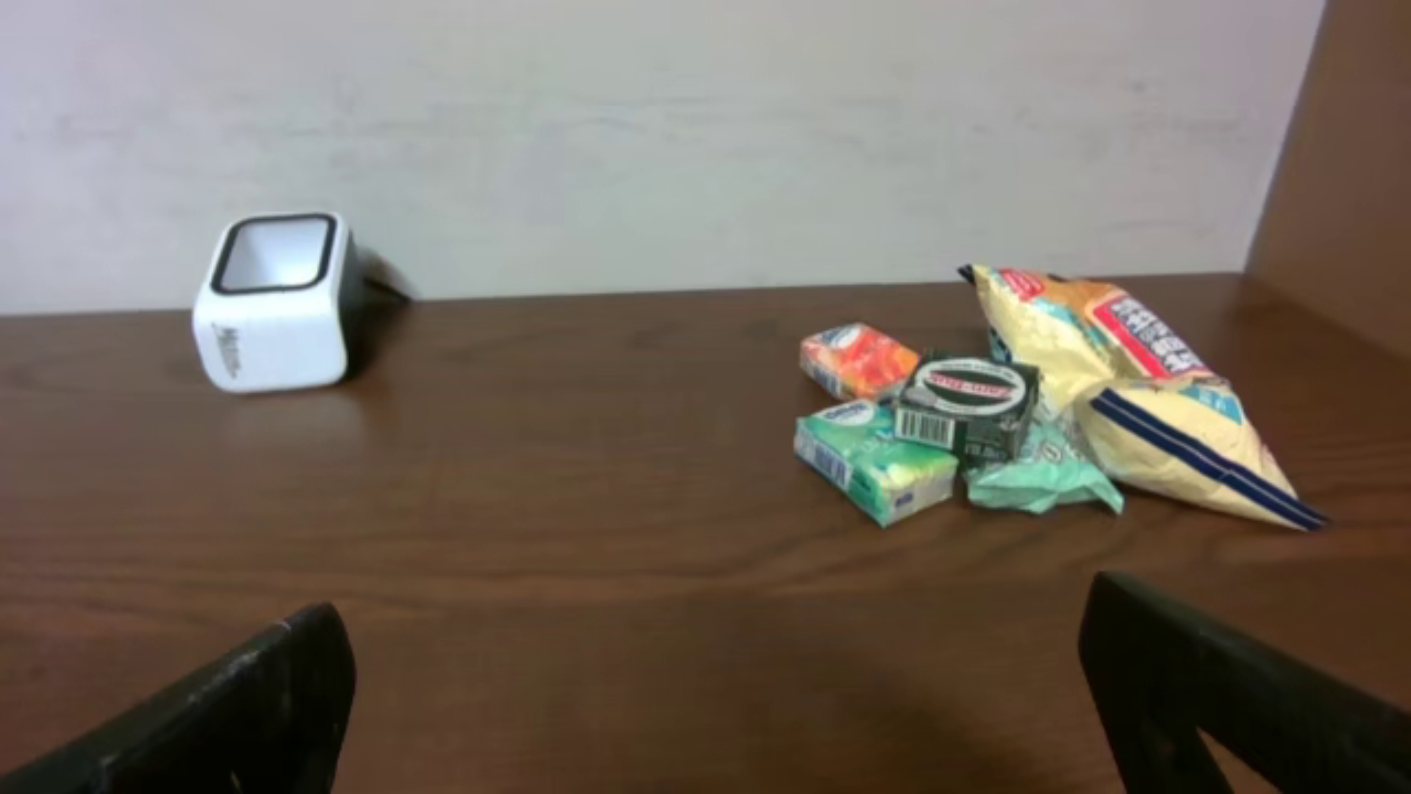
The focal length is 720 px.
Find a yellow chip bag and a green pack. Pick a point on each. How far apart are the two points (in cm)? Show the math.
Yellow chip bag: at (1173, 442), depth: about 34.2 cm
Green pack: at (894, 475), depth: about 35.6 cm
Difference in the image plane: about 13.3 cm
Depth difference = 35.6 - 34.2 = 1.4 cm
Total distance = sqrt(difference in the image plane^2 + depth difference^2) = sqrt(13.3^2 + 1.4^2) = 13.4 cm
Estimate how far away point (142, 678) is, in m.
0.28
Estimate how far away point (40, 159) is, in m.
0.52
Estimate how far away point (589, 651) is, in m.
0.30
